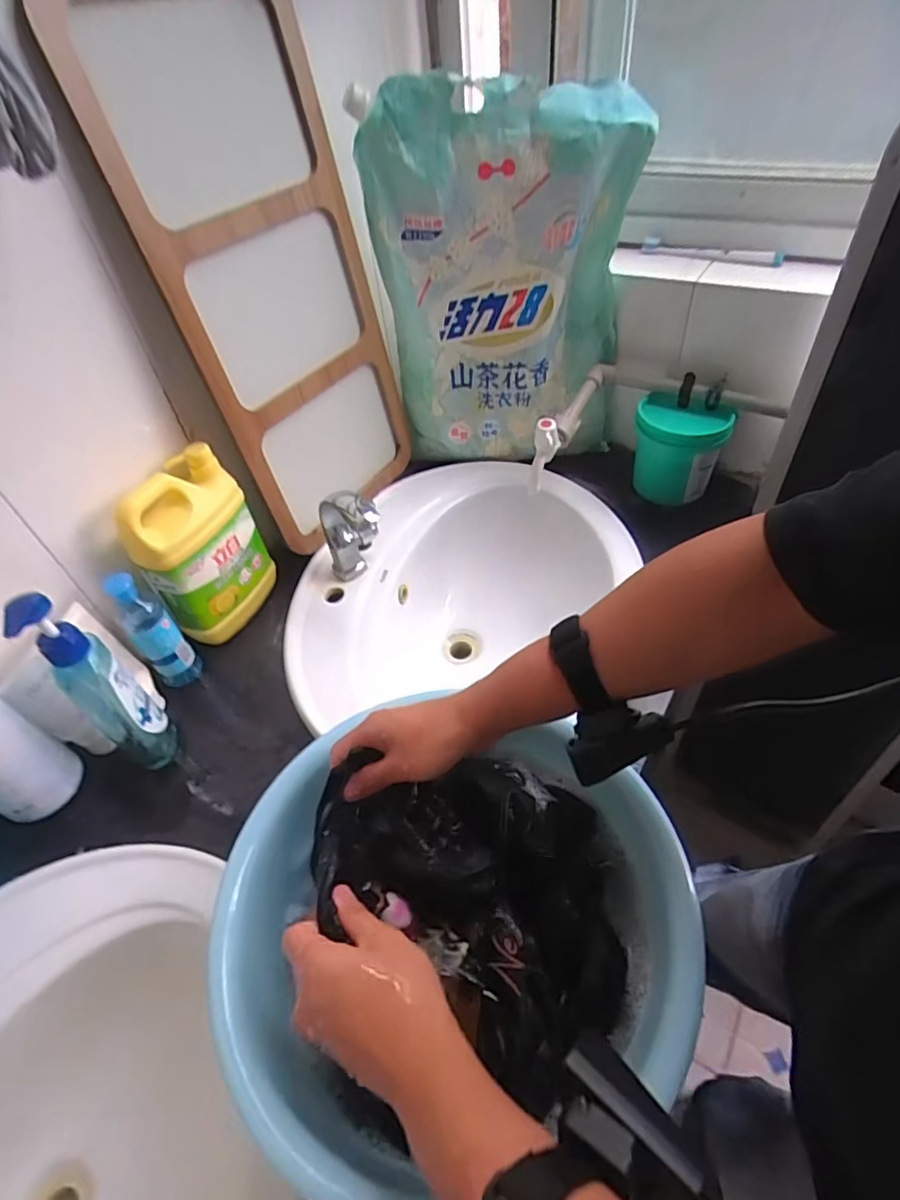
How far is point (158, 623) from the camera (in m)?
0.646
